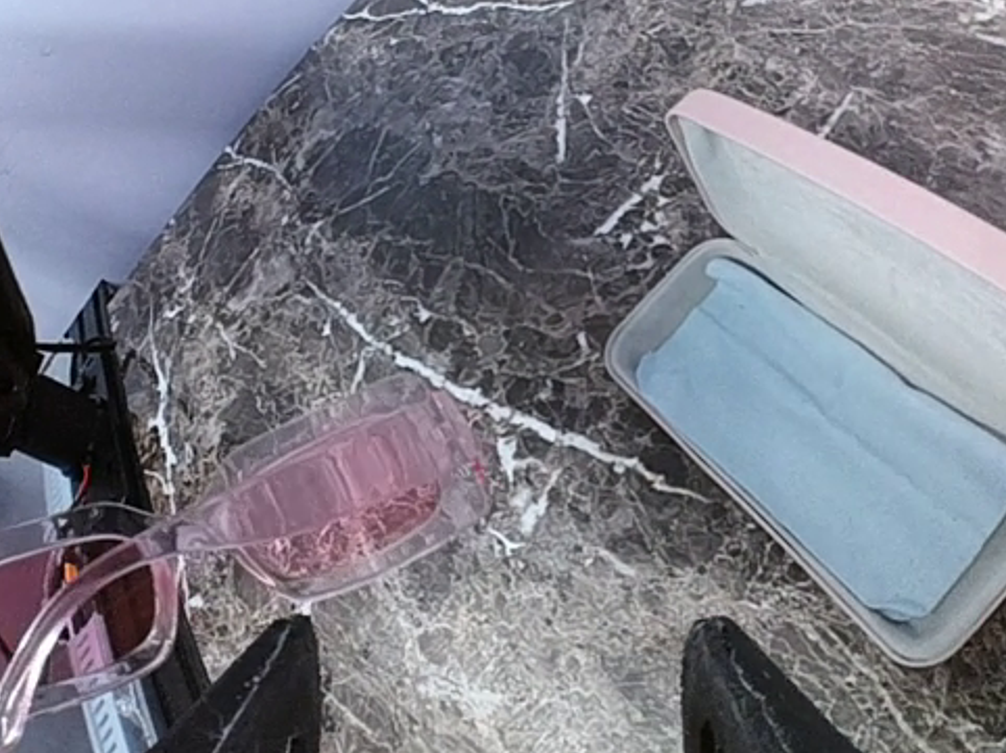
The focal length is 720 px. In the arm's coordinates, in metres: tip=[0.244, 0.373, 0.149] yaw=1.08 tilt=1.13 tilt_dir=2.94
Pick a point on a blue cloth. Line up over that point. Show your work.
Blue cloth: at (896, 489)
Where the gripper would land: (742, 677)
Gap right in the picture: about 0.057 m
Gap up in the picture: about 0.048 m
Picture right, in the arm's axes = (cos(yaw), sin(yaw)) = (cos(1.08), sin(1.08)) = (0.471, 0.882)
Picture up, in the arm's axes = (-sin(yaw), cos(yaw)) = (-0.882, 0.471)
Move = gap right * picture right + gap up * picture up = 0.057 * (0.471, 0.882) + 0.048 * (-0.882, 0.471) = (-0.015, 0.073) m
Target = tip + move = (0.244, 0.373) + (-0.015, 0.073) = (0.229, 0.446) m
Distance to move = sqrt((-0.015)^2 + 0.073^2) = 0.075 m
Lined up before moving (within 0.02 m)? 0.075 >= 0.02, so no
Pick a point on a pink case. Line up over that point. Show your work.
Pink case: at (979, 318)
Where the gripper would land: (742, 677)
Gap right in the picture: about 0.093 m
Gap up in the picture: about 0.078 m
Picture right, in the arm's axes = (cos(yaw), sin(yaw)) = (cos(1.08), sin(1.08)) = (0.471, 0.882)
Picture up, in the arm's axes = (-sin(yaw), cos(yaw)) = (-0.882, 0.471)
Move = gap right * picture right + gap up * picture up = 0.093 * (0.471, 0.882) + 0.078 * (-0.882, 0.471) = (-0.025, 0.119) m
Target = tip + move = (0.244, 0.373) + (-0.025, 0.119) = (0.219, 0.492) m
Distance to move = sqrt((-0.025)^2 + 0.119^2) = 0.122 m
Lined up before moving (within 0.02 m)? 0.122 >= 0.02, so no
